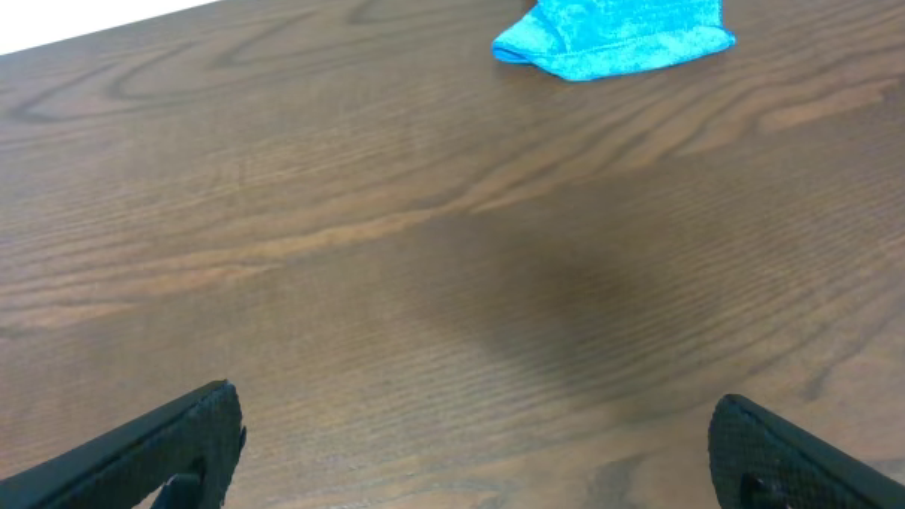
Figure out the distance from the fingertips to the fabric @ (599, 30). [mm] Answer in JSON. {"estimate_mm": 389}
